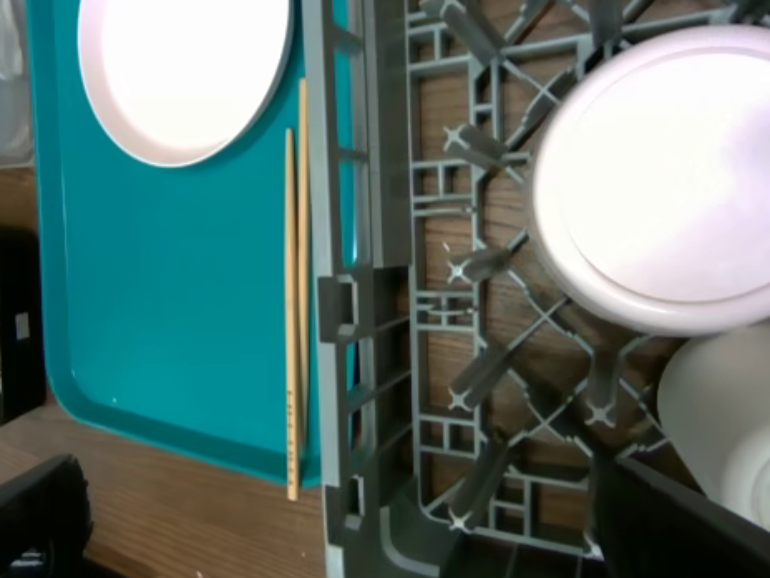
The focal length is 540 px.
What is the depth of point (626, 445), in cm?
26.2
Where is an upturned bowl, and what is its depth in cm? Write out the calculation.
Pixel: (702, 158)
Edge pixels: (704, 27), (704, 333)
Span in pixels = 333 - 27 = 306 px
Real span: about 9.7 cm
Distance from the camera = focal length * real span / span in pixels = 540 * 9.7 / 306 = 17.1 cm
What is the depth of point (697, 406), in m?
0.186
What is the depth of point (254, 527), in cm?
40.2
